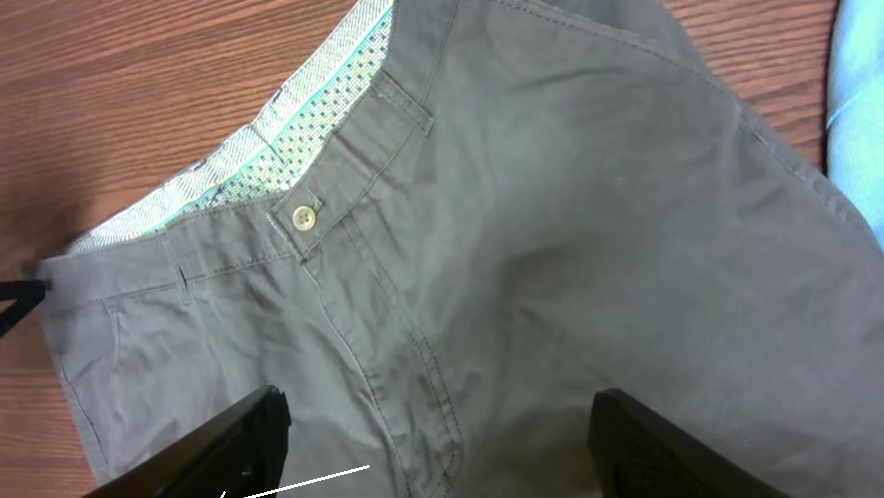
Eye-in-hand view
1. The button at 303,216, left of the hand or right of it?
Hmm, left.
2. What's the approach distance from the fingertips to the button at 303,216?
Looks like 7.2 inches.
